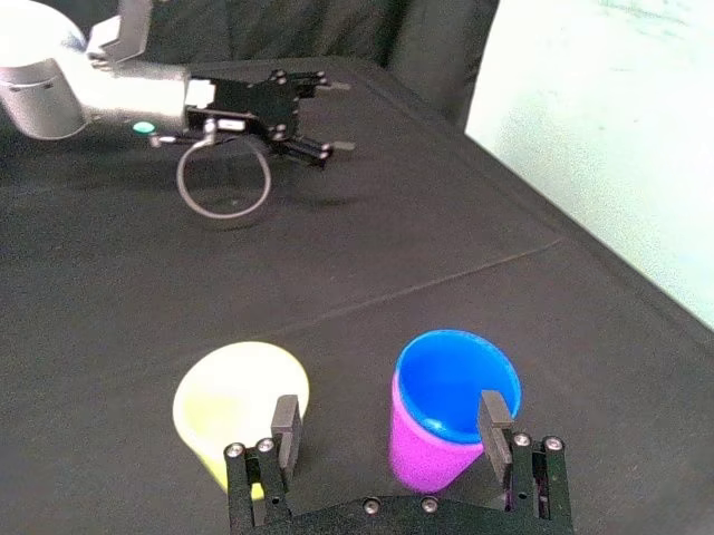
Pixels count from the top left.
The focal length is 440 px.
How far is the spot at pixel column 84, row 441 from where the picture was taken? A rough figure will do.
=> 11 inches.
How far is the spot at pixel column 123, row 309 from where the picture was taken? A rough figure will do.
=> 14 inches.
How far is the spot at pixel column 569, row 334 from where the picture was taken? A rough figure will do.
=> 15 inches.
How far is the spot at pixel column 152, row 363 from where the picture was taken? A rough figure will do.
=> 13 inches.
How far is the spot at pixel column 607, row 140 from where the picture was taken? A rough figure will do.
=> 29 inches.
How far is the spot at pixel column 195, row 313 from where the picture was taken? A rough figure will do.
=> 14 inches.
